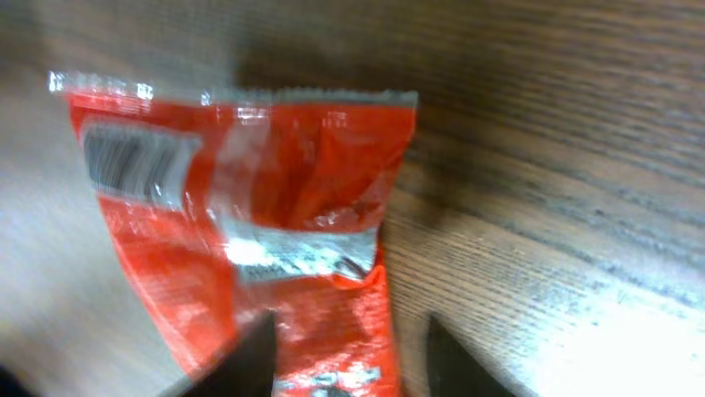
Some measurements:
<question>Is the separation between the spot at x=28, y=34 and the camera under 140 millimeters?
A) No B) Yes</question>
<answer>A</answer>
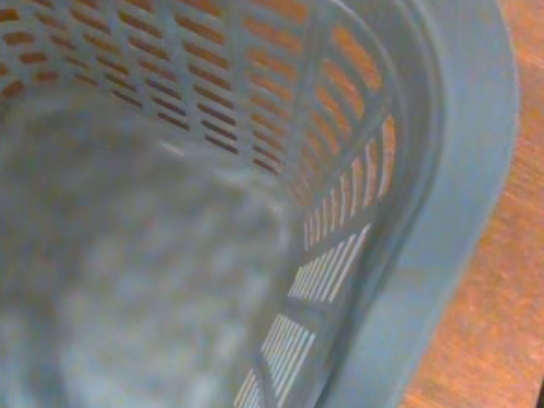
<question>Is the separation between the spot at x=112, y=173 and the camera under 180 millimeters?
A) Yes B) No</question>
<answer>B</answer>
